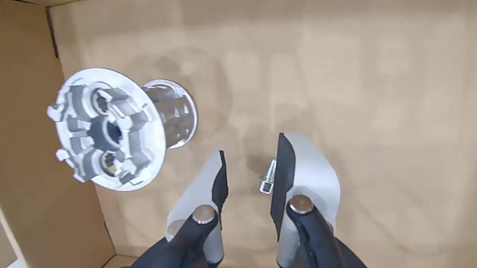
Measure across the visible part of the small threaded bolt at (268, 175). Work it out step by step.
Actual span ≈ 2.4 cm
Edge pixels: (264, 193), (273, 159)
Span in pixels = √((273 − 264)² + (193 − 159)²) = 35 px
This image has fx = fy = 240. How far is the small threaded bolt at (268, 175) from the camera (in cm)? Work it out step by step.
Depth = focal length × actual span / span in pixels = 240 × 2.4 / 35 = 16.5 cm
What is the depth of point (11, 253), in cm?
20.7
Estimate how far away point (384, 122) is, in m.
0.138
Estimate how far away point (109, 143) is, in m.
0.113
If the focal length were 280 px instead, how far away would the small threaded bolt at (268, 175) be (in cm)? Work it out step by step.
Depth = focal length × actual span / span in pixels = 280 × 2.4 / 35 = 19.2 cm
